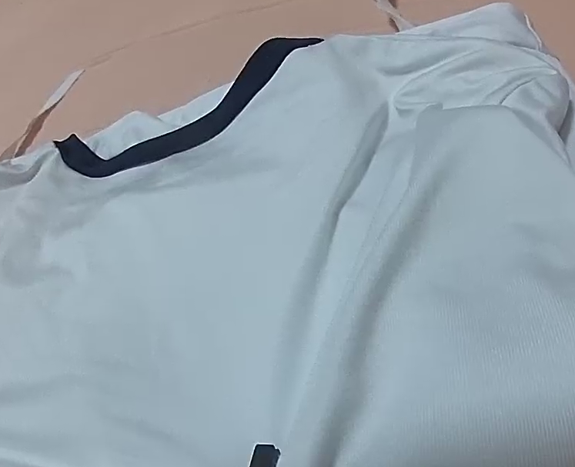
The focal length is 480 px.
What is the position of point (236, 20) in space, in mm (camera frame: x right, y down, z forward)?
(-33, -135, 275)

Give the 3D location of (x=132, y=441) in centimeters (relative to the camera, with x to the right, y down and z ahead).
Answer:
(-5.0, 6.3, 13.4)

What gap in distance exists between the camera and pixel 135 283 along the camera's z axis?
0.175 m

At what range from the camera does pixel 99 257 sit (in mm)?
189

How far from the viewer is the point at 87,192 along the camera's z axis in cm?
21.3

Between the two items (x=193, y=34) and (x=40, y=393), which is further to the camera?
(x=193, y=34)

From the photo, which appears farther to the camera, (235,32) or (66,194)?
(235,32)

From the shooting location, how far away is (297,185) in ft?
0.576

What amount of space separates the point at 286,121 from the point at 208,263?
0.071 metres

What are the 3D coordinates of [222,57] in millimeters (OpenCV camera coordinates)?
(-37, -101, 255)

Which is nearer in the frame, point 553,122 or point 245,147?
point 553,122

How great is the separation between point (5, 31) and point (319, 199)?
59.3cm

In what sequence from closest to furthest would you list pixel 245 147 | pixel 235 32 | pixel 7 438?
pixel 7 438 < pixel 245 147 < pixel 235 32

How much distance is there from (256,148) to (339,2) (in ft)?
0.397

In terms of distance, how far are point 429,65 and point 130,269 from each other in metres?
0.149

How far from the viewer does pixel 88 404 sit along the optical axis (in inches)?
5.75

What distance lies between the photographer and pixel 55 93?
1.033ft

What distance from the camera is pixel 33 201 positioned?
218 millimetres

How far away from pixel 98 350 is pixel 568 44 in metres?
0.242

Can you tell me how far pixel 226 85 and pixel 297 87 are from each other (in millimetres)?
44

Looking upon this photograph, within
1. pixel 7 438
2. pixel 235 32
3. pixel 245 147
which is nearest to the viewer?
pixel 7 438

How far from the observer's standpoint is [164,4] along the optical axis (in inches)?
13.17

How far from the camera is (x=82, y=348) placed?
163 mm
